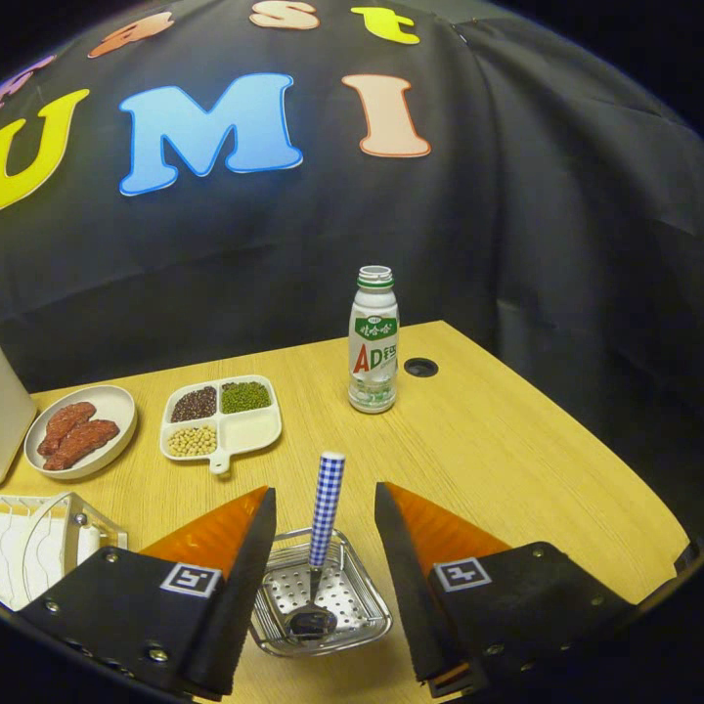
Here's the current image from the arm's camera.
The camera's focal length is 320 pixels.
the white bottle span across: 2.0 inches
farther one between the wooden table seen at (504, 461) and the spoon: the wooden table
